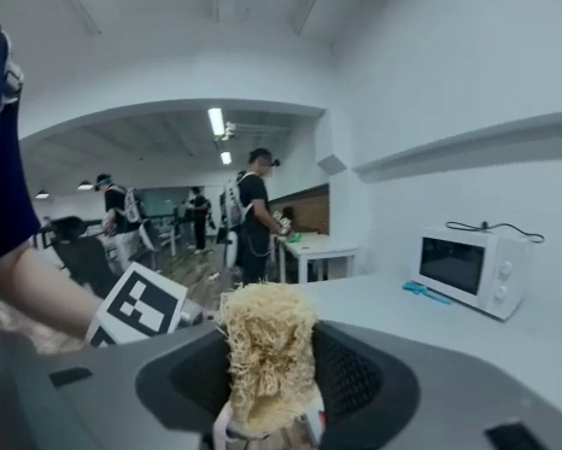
Estimate the real-world distance between the point at <139, 180> and the point at <169, 159>. Give it in centimeters.
100 cm
Work out which of the point at <139, 180> and the point at <117, 261> is closer to the camera.
the point at <117, 261>
The point at <379, 129> and the point at <433, 228>: which of them is farther from the lens?
the point at <379, 129>
The point at <169, 159> — depth? Give it in centimeters.
435 cm
